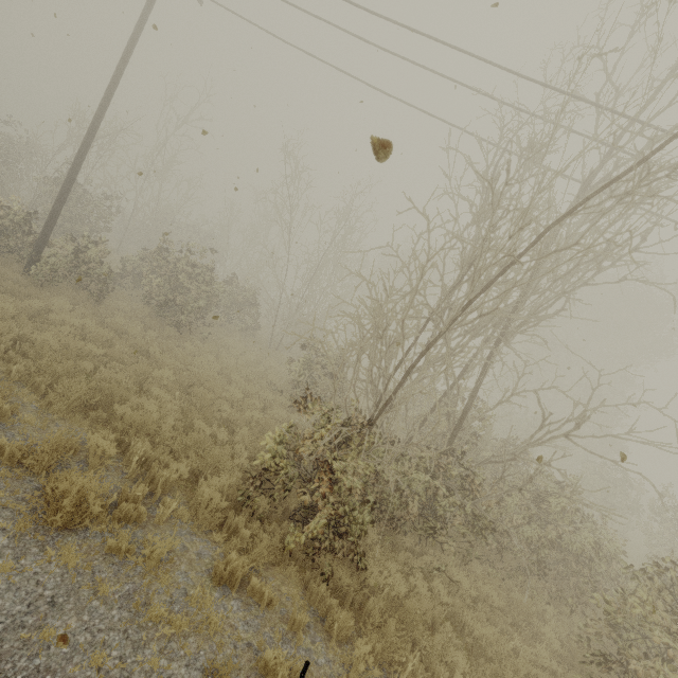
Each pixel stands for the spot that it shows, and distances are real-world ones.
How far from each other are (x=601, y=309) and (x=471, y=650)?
28.7m

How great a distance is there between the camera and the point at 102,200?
19062 mm

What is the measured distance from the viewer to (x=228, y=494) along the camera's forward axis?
6383mm

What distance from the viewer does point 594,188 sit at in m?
7.37

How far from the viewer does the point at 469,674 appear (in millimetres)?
5359

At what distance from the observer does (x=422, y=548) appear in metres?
7.95

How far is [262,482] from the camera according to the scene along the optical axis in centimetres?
675

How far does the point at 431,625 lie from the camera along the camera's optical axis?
20.0 feet

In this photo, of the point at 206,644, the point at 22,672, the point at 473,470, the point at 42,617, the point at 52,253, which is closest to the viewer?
the point at 22,672

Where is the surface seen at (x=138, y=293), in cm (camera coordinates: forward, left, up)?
(1620, 960, 215)

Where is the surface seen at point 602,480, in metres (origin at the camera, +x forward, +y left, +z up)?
(18.34, -14.25, -7.65)

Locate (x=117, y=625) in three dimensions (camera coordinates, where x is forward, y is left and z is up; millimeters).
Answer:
(3693, 2418, -3122)

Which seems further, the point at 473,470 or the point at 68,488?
the point at 473,470

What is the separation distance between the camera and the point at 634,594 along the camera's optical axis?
6195 millimetres

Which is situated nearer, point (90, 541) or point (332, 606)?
point (90, 541)

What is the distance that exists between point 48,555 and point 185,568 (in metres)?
1.62

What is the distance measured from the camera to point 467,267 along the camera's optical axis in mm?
7152

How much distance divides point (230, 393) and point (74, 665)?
7450mm

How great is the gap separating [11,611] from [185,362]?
26.9ft

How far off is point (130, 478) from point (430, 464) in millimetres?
6243

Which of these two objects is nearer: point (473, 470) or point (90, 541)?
point (90, 541)

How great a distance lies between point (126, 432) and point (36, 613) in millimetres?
3675

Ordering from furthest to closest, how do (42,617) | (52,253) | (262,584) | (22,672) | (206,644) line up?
1. (52,253)
2. (262,584)
3. (206,644)
4. (42,617)
5. (22,672)
